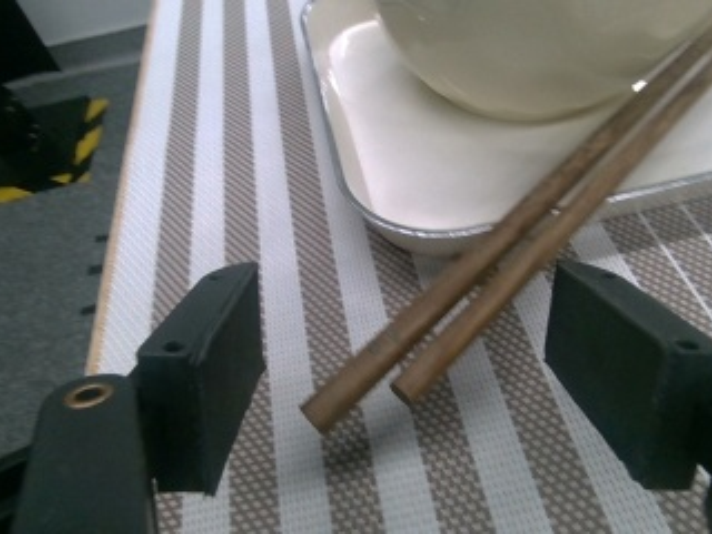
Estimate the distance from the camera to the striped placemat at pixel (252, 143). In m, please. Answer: 0.18m.
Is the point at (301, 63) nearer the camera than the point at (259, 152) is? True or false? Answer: False.
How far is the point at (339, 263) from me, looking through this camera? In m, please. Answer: 0.15m.
